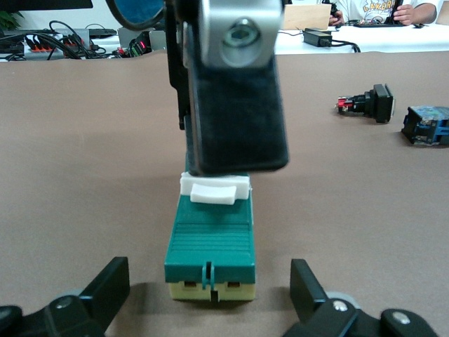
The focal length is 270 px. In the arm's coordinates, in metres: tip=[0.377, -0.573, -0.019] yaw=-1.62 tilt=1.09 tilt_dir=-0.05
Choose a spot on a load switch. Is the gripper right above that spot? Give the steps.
Load switch: pixel (210, 246)
Spot straight below the gripper: (209, 274)
Gap right in the image ≈ 0.003 m
Gap up in the image ≈ -0.012 m (as if seen from straight overhead; perspective puts the point's pixel above the landing spot)
Image right, in the arm's axes = (cos(yaw), sin(yaw)) = (cos(-1.62), sin(-1.62)) = (-0.049, -0.999)
Image up, in the arm's axes = (-sin(yaw), cos(yaw)) = (0.999, -0.049)
Move = gap right × image right + gap up × image up = 0.003 × (-0.049, -0.999) + (-0.012) × (0.999, -0.049) = (-0.012, -0.002) m
Target = tip + move = (0.377, -0.573) + (-0.012, -0.002) = (0.365, -0.575) m
Distance to move = √((-0.012)² + (-0.002)²) = 0.012 m
Lined up (within 0.02 m)? 0.012 < 0.02, so yes
